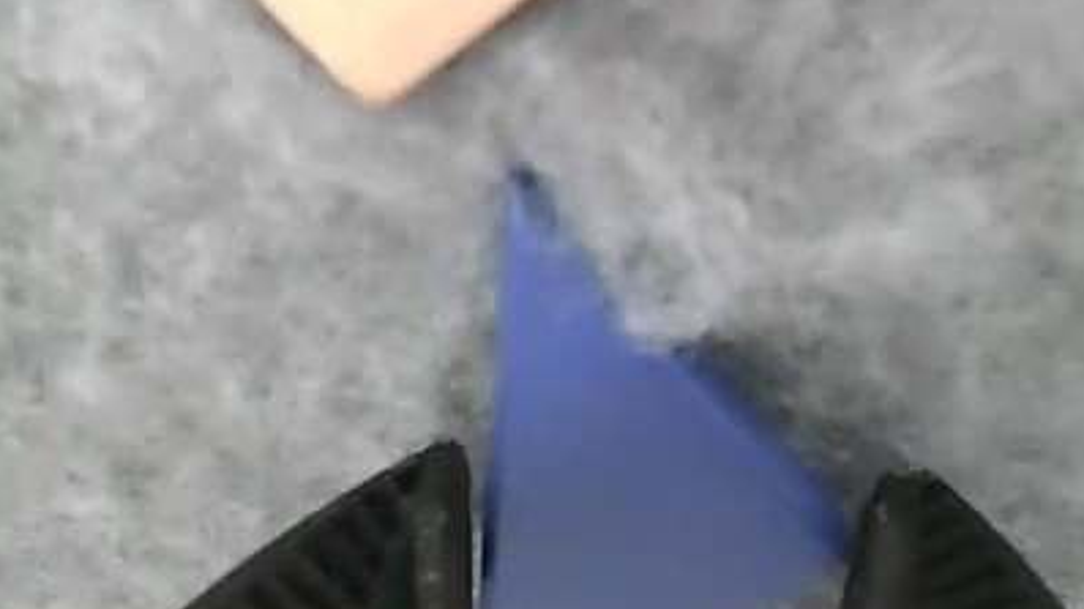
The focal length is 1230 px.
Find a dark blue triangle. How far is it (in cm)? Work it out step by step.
Position in the image: (656, 522)
Edges: (491, 474), (829, 495)
Size in pixels = sqrt((829 - 491)**2 + (495 - 474)**2) = 339 px
Real size ~ 3.2 cm
Depth = focal length * real size / size in pixels = 1230 * 3.2 / 339 = 11.6 cm
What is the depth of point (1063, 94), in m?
0.096
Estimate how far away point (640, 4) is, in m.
0.096
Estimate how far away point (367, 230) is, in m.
0.109
